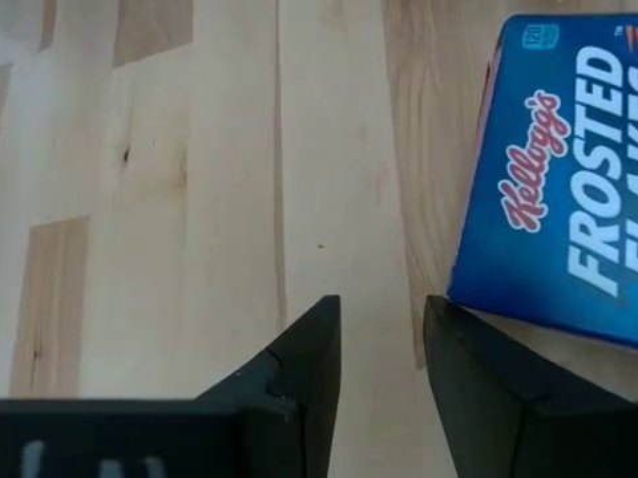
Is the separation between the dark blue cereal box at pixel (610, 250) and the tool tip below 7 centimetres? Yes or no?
Yes.
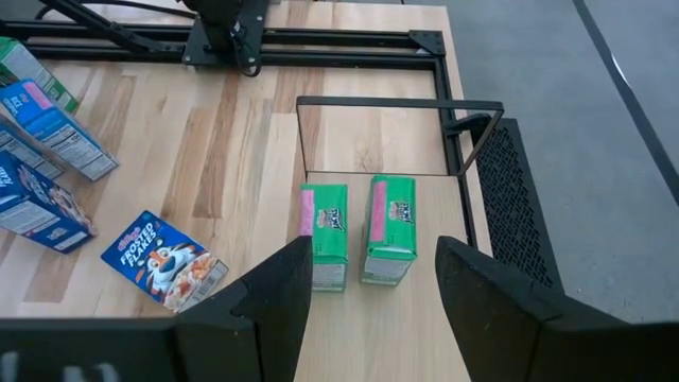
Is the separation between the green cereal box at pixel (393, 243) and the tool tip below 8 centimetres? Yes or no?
No.
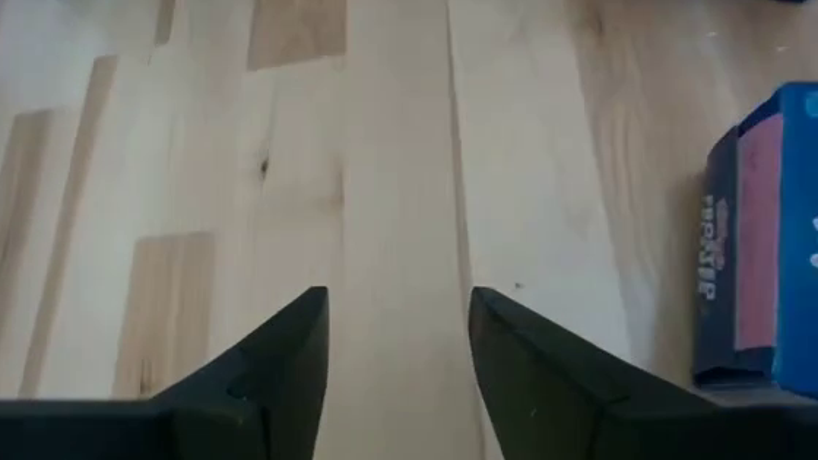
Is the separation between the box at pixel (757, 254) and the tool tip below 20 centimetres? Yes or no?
Yes.
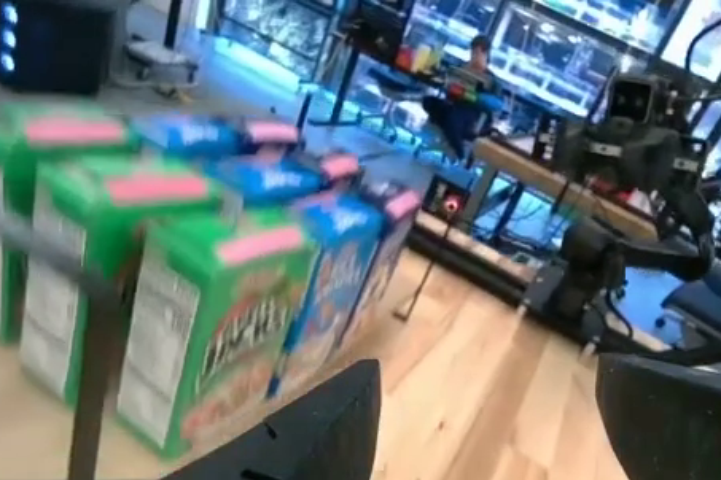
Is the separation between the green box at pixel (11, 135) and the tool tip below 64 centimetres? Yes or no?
Yes.
